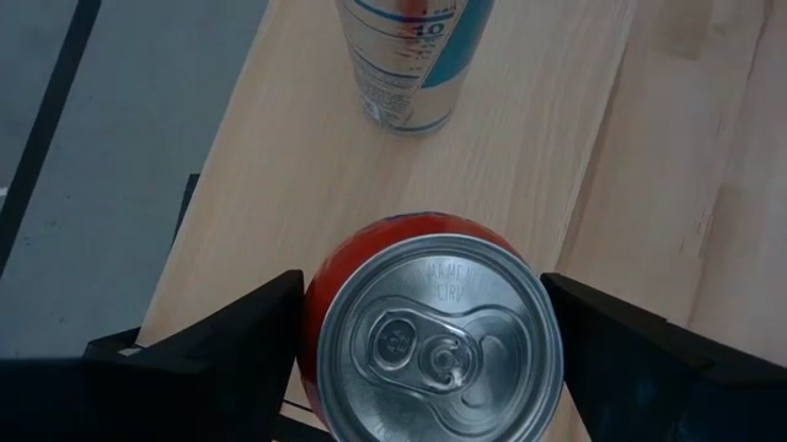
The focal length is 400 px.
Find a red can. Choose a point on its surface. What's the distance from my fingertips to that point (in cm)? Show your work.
Where the fingertips would meet: pixel (433, 294), depth ≈ 11.0 cm
Red can: pixel (423, 338), depth ≈ 8.9 cm
Ahead = object depth - fingertip depth = 8.9 - 11.0 = -2.1 cm
Right of the fingertips ≈ -0.4 cm
Down from the fingertips ≈ 0.6 cm
Distance = √(ahead² + right² + down²) = √((-2.1)² + (-0.4)² + 0.6²) = 2.2 cm
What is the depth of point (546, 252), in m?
0.207
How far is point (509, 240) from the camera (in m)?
0.207
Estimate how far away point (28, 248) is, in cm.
120.3
